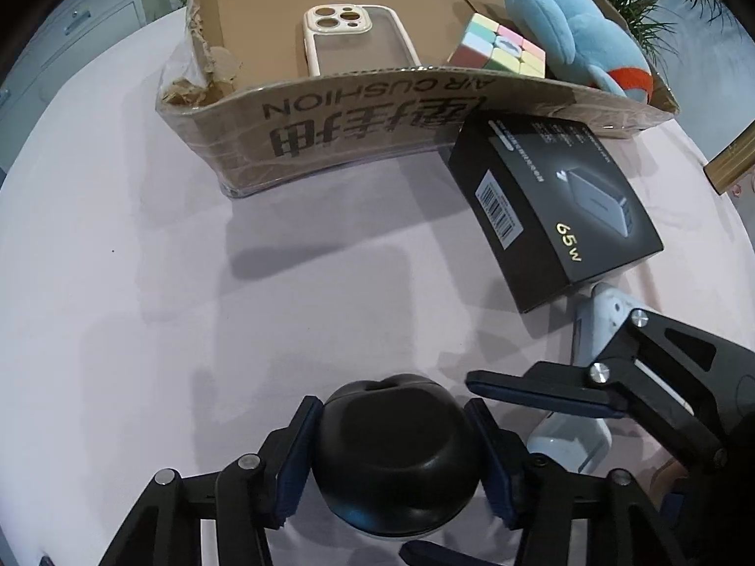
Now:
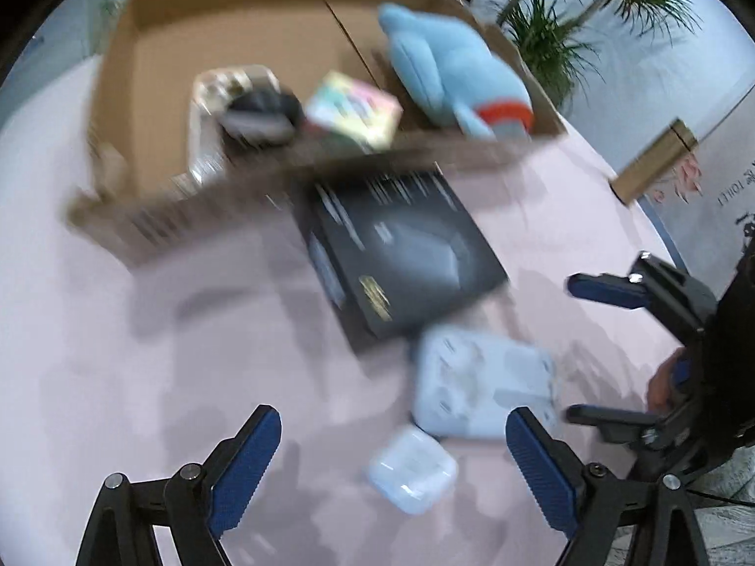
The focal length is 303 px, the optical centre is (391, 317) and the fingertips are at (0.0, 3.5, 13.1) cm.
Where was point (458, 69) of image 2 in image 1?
[586, 29]
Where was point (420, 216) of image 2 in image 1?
[586, 165]
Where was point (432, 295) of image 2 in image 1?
[611, 244]
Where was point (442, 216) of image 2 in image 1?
[603, 169]
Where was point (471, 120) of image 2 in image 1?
[609, 80]
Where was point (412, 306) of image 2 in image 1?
[596, 254]
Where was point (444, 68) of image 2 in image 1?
[574, 26]
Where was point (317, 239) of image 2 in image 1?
[489, 172]
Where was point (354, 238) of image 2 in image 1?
[534, 172]
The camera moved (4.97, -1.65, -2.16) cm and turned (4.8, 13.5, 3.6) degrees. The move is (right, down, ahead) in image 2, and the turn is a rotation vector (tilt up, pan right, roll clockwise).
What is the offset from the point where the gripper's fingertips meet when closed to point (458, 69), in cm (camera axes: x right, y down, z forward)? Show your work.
Same point in image 1: (586, 29)
Lens distortion: too large to triangulate
Depth ≈ 18.5 cm
Right of the camera ≈ 5.6 cm
Down from the camera ≈ -20.8 cm
Offset = (right, down, depth) - fingertips = (5.6, -20.8, 18.5) - (0.0, 3.5, 13.1) = (5.6, -24.3, 5.4) cm
Between the fingers? no
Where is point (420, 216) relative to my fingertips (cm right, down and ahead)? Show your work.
Same point in image 1: (586, 165)
Lens distortion: too large to triangulate
Depth ≈ 16.8 cm
Right of the camera ≈ 1.7 cm
Down from the camera ≈ -5.8 cm
Offset = (right, down, depth) - fingertips = (1.7, -5.8, 16.8) - (0.0, 3.5, 13.1) = (1.7, -9.3, 3.7) cm
Between the fingers? no
